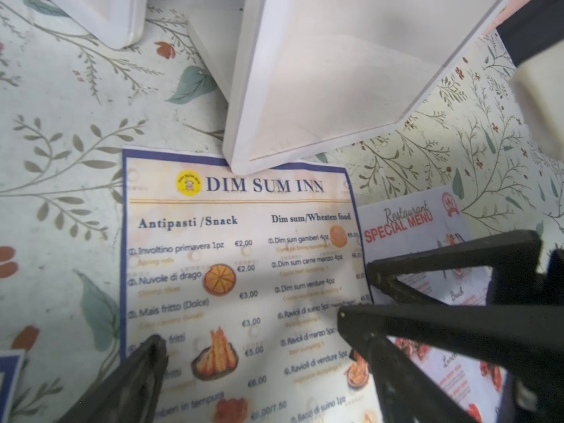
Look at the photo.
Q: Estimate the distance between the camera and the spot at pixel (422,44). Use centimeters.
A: The distance between the lens and the spot at pixel (422,44) is 14 centimetres.
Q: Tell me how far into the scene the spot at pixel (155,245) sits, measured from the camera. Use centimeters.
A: Relative to the camera, the spot at pixel (155,245) sits at a depth of 11 centimetres.
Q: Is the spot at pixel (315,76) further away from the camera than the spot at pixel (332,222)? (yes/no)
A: no
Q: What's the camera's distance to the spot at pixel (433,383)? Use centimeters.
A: The camera is separated from the spot at pixel (433,383) by 7 centimetres.
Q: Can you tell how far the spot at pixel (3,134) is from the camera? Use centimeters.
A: The depth of the spot at pixel (3,134) is 9 centimetres.
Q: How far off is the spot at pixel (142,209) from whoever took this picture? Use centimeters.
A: The distance between the camera and the spot at pixel (142,209) comes out to 11 centimetres.
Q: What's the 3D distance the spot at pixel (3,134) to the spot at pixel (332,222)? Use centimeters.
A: As the crow flies, the spot at pixel (3,134) to the spot at pixel (332,222) is 17 centimetres.
